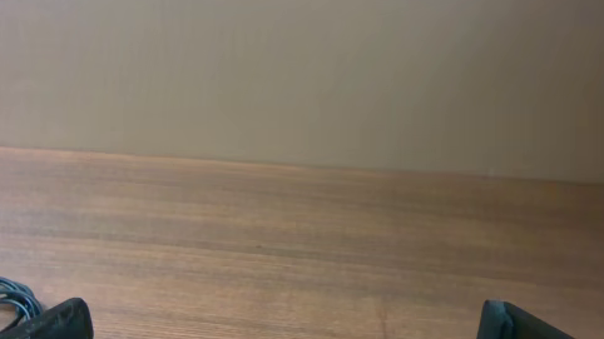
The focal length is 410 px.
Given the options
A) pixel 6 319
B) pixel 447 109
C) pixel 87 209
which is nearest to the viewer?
pixel 6 319

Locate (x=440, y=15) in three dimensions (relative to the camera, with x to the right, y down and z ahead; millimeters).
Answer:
(183, -204, 541)

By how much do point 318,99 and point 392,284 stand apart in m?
0.301

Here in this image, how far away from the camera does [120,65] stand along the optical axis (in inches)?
23.04

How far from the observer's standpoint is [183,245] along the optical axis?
1.416 feet

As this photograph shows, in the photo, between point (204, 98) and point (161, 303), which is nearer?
point (161, 303)

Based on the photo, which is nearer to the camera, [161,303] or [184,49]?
[161,303]

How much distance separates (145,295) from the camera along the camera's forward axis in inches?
14.16

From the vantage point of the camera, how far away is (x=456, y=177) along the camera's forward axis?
2.069 feet

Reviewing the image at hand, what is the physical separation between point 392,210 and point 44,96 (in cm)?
54.5

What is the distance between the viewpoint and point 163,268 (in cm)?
39.5

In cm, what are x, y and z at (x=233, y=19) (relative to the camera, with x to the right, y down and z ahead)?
(-9.3, -20.5, 55.2)

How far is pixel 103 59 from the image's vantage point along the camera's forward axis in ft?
1.912

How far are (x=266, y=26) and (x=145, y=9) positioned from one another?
0.548ft

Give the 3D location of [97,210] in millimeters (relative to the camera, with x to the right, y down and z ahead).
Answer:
(-249, 50, 485)

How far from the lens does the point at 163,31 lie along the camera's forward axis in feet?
1.846

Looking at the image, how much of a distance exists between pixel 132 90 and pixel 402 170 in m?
0.430

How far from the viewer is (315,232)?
469mm

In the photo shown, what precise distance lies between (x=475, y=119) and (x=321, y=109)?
0.742ft

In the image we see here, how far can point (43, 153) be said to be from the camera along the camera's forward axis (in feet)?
2.054

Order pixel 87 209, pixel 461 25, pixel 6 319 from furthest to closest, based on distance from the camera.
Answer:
pixel 461 25 > pixel 87 209 > pixel 6 319

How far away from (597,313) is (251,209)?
36.8cm

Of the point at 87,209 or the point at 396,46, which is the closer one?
the point at 87,209
